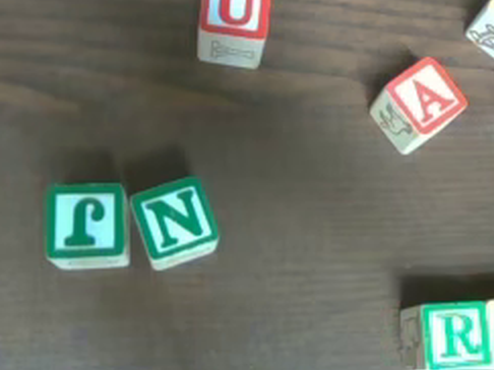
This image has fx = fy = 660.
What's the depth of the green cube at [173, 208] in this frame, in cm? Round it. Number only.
27
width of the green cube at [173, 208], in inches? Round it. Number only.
1
